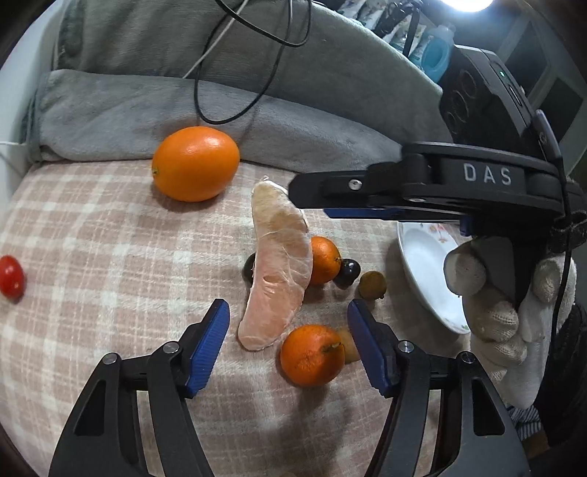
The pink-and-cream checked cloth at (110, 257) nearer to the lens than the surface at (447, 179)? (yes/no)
no
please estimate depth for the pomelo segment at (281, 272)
around 14.1 centimeters
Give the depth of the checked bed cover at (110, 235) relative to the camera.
around 13.3 centimeters
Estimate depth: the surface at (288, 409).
around 11.8 centimeters
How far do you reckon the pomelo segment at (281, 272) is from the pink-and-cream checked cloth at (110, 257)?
around 12.5 centimeters
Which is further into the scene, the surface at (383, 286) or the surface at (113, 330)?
the surface at (383, 286)
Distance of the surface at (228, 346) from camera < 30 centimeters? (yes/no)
yes
